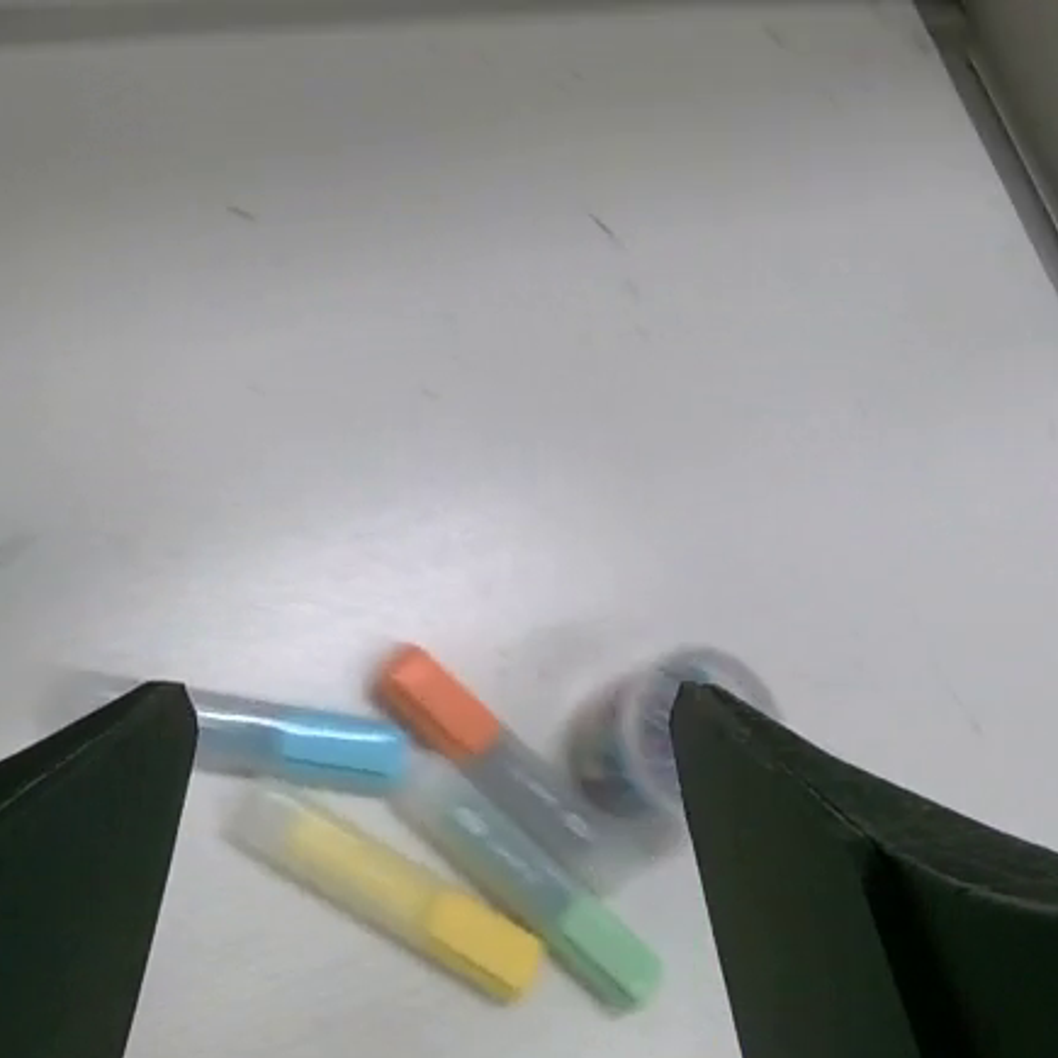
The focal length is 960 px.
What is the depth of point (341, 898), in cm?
31.9
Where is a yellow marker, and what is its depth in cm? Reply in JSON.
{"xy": [310, 845], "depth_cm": 31.6}
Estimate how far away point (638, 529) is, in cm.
39.8
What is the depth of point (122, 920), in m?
0.121
